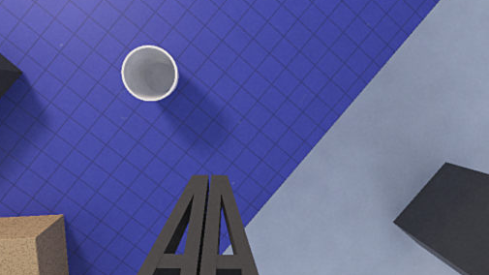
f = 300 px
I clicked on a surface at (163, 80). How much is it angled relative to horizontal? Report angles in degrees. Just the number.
0
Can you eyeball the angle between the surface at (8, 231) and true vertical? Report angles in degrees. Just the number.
0
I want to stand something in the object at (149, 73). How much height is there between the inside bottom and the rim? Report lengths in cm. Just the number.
6.7
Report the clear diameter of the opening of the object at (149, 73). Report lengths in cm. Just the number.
5.6
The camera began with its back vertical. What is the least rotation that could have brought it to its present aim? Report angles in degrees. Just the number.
79
